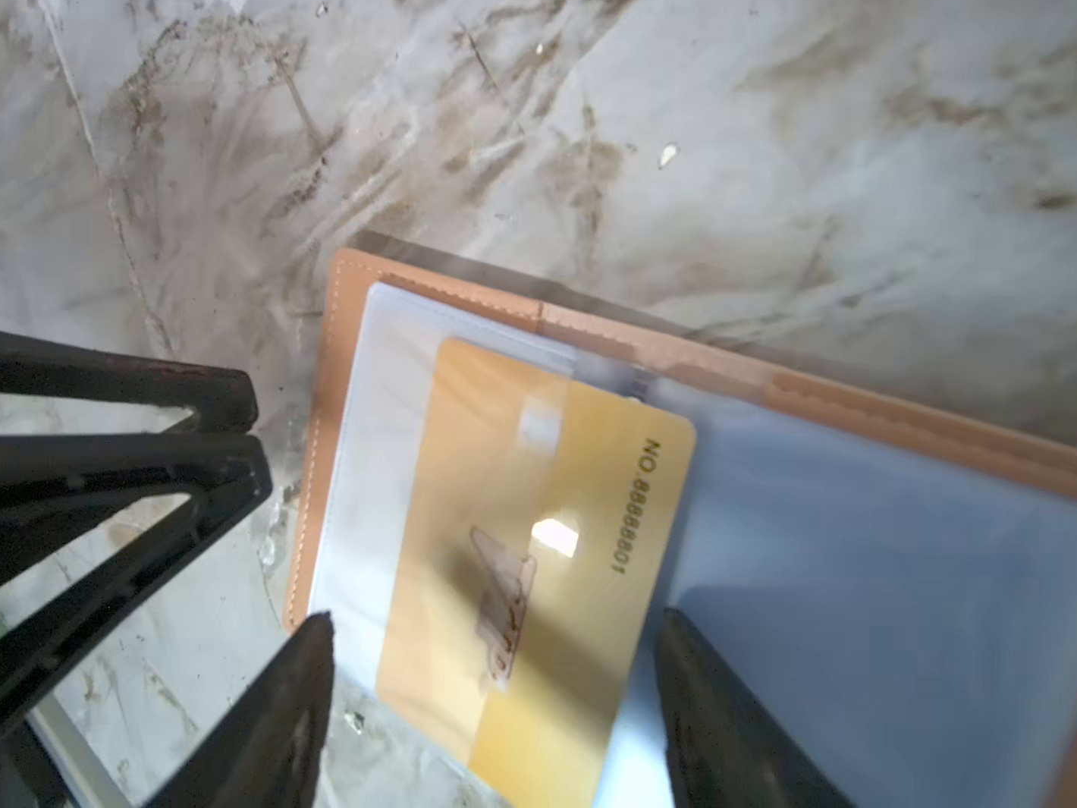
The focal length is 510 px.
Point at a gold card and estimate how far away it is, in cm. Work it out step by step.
Location: (534, 498)
Opposite edges: (461, 761), (572, 380)
Size in pixels = √((572 - 461)² + (761 - 380)²) = 397 px
Real size ≈ 8.4 cm
Depth = focal length · real size / size in pixels = 510 · 8.4 / 397 = 10.8 cm
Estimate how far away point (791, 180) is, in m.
0.089
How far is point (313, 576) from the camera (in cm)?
13.4
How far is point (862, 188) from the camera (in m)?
0.084
